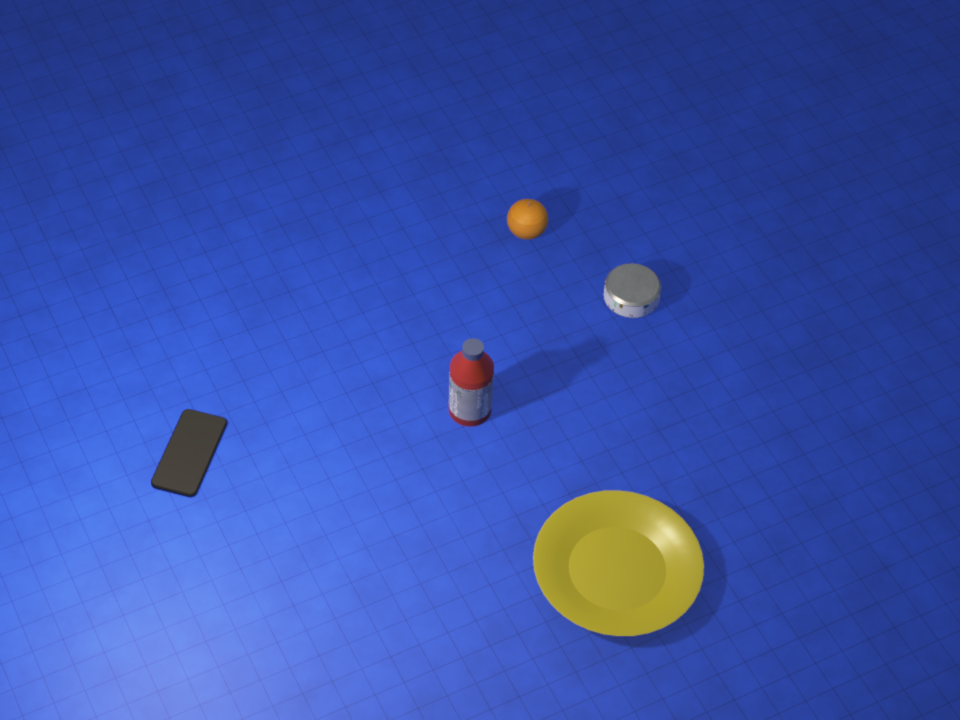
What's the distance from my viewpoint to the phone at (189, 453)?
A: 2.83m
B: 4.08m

A

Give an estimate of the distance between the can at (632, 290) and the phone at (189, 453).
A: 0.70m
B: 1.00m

A

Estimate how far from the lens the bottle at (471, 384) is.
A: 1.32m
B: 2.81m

B

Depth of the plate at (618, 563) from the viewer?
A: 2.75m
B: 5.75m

A

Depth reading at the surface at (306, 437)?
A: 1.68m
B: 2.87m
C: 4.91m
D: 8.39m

B

